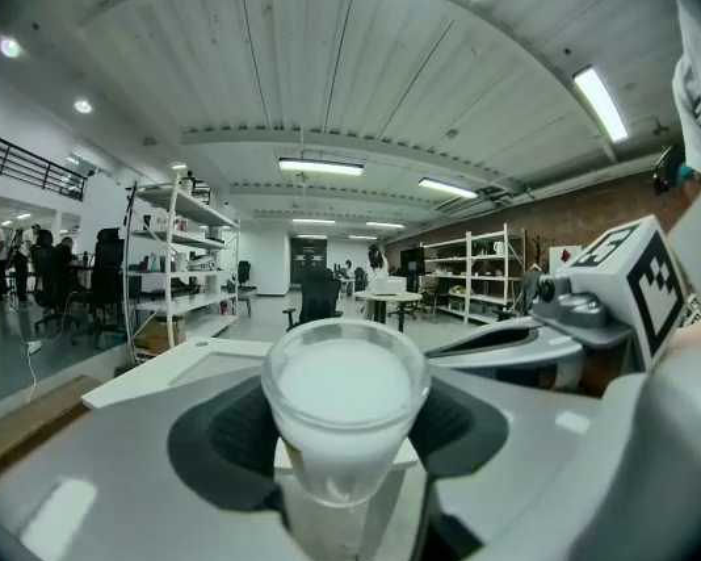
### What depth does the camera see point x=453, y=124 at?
I'd say 164.4 cm.

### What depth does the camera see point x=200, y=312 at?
I'd say 297.0 cm.

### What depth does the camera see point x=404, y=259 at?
I'd say 458.5 cm.

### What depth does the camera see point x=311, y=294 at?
I'd say 212.3 cm.

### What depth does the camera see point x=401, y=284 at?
I'd say 239.4 cm.

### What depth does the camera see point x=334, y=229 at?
I'd say 508.7 cm.

